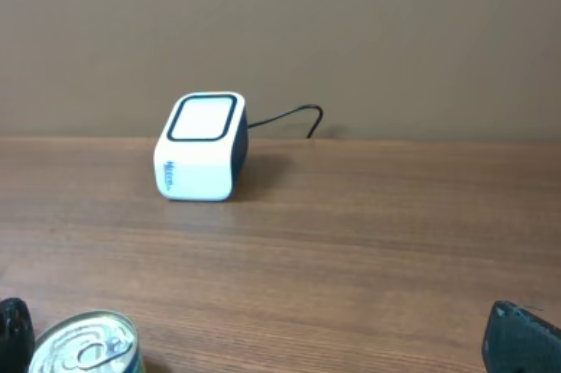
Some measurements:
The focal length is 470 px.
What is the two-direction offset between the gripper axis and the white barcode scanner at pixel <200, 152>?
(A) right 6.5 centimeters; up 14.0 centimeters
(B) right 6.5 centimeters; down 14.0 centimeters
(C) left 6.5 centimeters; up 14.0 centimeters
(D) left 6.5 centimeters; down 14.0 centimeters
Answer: (D) left 6.5 centimeters; down 14.0 centimeters
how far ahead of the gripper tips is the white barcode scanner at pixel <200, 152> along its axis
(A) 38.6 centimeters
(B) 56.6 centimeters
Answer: (A) 38.6 centimeters
